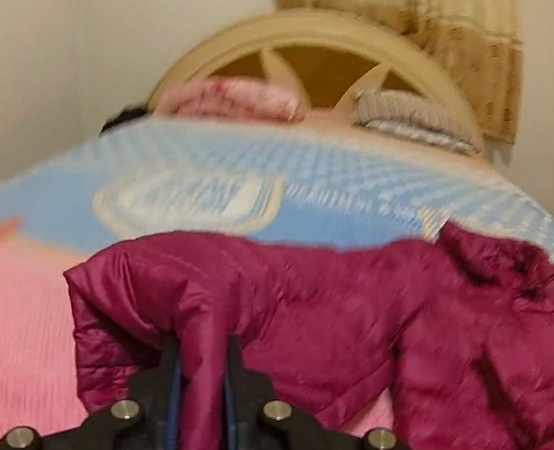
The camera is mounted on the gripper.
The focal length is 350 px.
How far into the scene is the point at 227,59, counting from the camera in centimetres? 167.7 cm
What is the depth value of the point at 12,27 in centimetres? 109.0 cm
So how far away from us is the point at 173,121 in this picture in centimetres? 119.2 cm
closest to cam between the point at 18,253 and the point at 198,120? the point at 18,253
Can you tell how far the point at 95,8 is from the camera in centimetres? 160.0 cm
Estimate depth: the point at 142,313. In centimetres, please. 11.8 cm
